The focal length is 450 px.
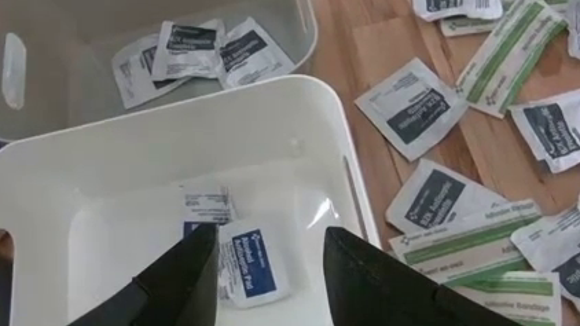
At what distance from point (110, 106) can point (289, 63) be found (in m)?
0.14

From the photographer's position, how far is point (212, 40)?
0.33 meters

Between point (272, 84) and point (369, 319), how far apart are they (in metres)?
0.16

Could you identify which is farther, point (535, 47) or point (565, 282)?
point (535, 47)

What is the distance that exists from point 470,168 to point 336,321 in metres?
0.21

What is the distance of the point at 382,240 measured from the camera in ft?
0.87

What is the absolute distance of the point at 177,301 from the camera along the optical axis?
6.5cm

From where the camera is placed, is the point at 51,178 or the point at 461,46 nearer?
the point at 51,178

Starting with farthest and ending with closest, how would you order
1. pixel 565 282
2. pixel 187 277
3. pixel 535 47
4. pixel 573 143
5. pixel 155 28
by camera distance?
pixel 155 28
pixel 535 47
pixel 573 143
pixel 565 282
pixel 187 277

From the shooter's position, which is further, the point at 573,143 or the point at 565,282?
the point at 573,143

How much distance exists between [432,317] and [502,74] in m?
0.27

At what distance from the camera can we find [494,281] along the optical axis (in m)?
0.25

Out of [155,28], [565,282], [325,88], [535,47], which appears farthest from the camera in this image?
[155,28]

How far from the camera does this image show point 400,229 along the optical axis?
266mm

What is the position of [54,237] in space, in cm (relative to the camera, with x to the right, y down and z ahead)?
(-15.0, 4.7, 26.6)

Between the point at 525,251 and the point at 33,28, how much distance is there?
343mm

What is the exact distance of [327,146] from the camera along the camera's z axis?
0.834ft

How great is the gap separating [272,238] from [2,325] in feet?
0.50

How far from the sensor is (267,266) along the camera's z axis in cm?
25.7

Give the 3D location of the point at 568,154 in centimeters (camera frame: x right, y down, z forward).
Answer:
(15.7, -0.4, 27.2)

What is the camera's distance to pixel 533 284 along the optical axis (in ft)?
0.79

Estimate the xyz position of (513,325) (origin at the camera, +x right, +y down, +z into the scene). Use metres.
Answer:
(0.031, 0.023, 0.065)

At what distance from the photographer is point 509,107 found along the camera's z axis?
287mm
